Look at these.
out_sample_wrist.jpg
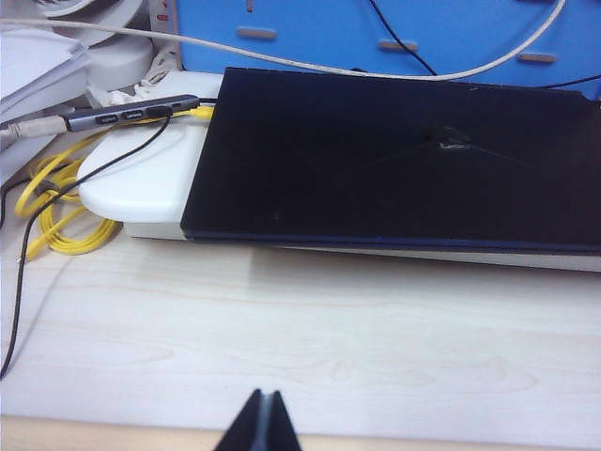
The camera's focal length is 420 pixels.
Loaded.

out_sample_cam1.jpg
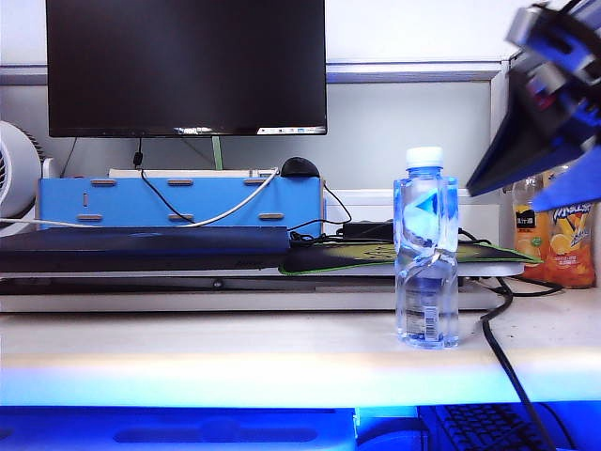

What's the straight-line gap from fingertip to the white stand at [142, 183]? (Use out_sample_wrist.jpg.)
251 mm

